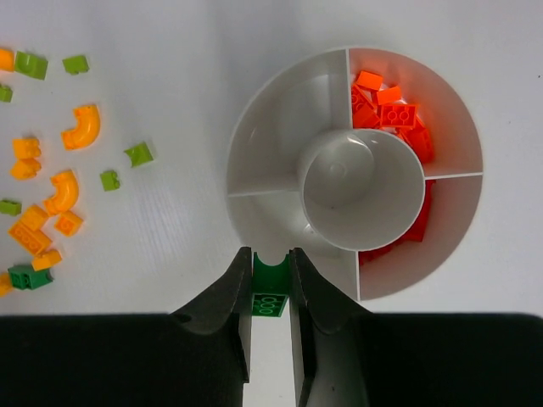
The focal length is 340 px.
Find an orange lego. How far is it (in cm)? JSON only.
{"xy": [64, 181], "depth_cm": 28.2}
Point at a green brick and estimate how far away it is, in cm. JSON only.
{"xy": [140, 156], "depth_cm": 27.5}
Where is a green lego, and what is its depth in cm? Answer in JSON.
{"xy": [30, 65], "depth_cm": 26.0}
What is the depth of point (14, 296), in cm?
31.5
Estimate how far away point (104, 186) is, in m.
0.284
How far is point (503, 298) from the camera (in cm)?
30.1
